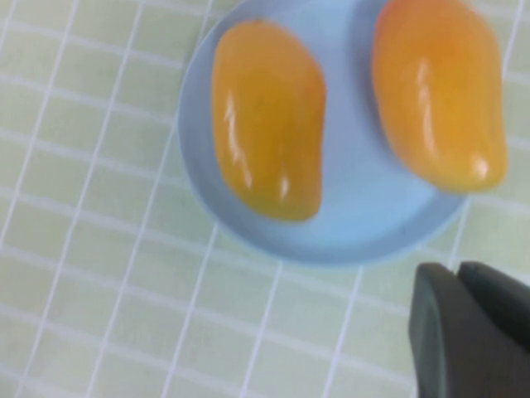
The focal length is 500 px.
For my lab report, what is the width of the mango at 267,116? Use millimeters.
Maybe 63 millimeters.

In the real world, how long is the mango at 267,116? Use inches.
Estimated 4.3 inches.

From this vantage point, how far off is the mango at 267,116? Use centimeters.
26.6 centimeters from the camera.

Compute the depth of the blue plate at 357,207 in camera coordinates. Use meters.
0.317 meters, roughly.

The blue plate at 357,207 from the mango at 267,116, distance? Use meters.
~0.091 meters

